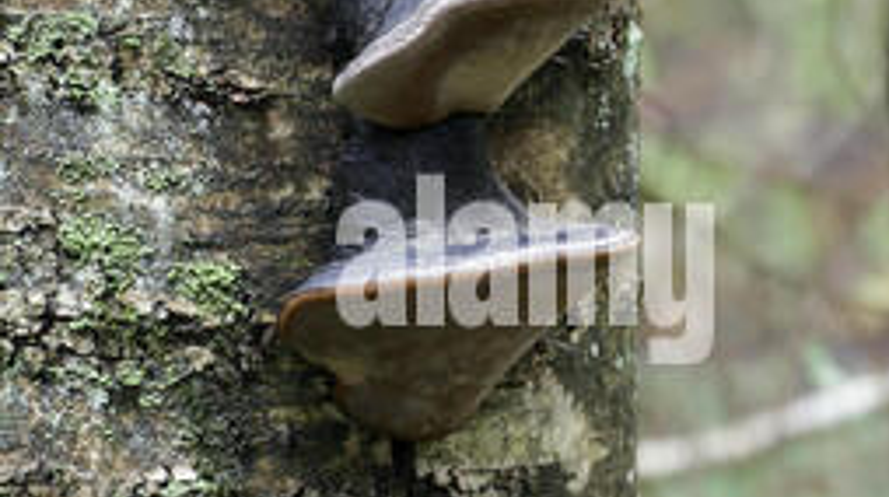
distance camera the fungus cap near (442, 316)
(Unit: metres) roughly 1.19m
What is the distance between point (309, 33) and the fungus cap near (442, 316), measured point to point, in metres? roughly 0.14m
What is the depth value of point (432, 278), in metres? roughly 1.16m
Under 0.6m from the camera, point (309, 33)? no
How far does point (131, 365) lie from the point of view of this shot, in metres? roughly 1.23m
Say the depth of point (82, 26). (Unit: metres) roughly 1.23m
